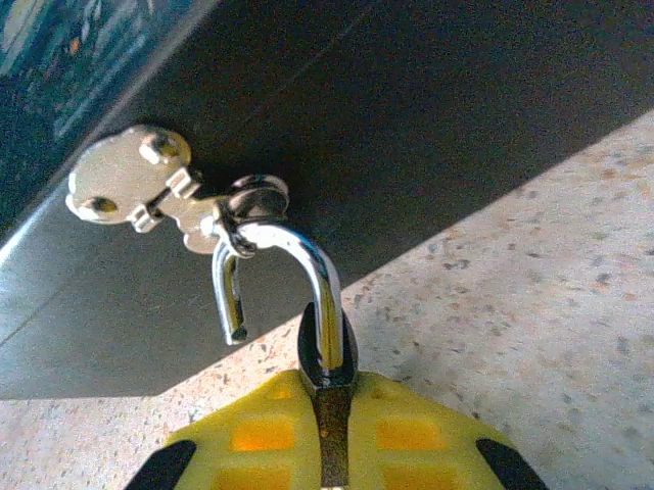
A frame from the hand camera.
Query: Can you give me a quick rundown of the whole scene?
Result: A shiny hasp is fixed to a dark box-like object, with an open padlock shackle hooked through it. Yellow gripper fingers with black parts come in from the bottom edge. A pale, speckled surface fills the background.
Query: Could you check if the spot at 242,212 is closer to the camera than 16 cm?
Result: Yes.
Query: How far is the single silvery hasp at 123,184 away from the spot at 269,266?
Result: Around 4.6 cm.
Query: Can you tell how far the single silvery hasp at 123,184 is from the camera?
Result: Around 6.1 cm.
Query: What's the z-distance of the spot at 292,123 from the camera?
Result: Around 6.4 cm.
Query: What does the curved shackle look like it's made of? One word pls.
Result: Metal
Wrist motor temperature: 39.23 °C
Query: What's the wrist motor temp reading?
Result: 39.23 °C
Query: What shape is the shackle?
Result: It's bent into a hook-like U.
